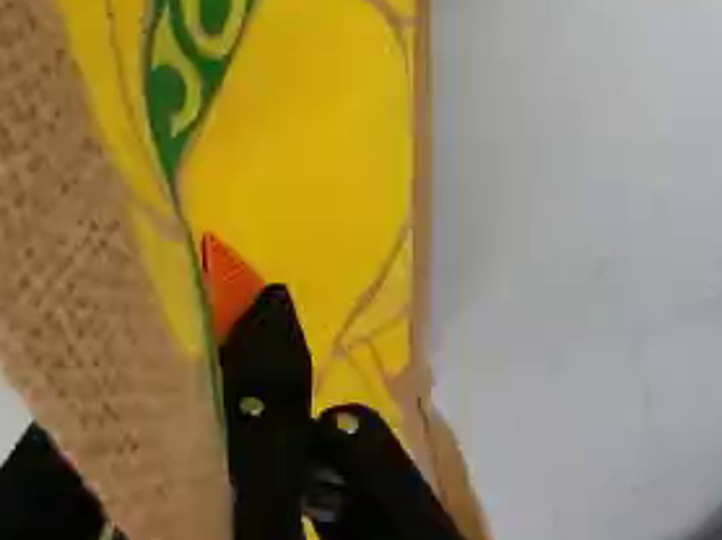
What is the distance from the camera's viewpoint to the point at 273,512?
4.55 inches

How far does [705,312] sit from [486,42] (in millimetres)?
247

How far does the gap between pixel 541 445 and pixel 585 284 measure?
0.135 meters

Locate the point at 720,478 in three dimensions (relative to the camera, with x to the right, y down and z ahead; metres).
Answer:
(0.259, 0.149, 0.573)

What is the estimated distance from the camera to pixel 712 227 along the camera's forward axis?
445 millimetres

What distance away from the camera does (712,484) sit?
1.885 feet

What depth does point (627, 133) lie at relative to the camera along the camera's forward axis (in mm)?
398

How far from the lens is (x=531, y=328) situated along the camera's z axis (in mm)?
460

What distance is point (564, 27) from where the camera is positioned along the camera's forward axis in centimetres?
35.6

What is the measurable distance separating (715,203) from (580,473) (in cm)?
22.3

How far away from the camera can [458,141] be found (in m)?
0.380

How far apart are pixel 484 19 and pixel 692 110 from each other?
0.136 meters

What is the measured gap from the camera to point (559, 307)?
45.6 cm

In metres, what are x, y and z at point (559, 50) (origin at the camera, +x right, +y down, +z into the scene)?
(0.107, -0.122, 0.362)

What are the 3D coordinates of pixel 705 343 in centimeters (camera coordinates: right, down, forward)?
(22.2, 4.4, 49.7)

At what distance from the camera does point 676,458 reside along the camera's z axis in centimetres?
55.0
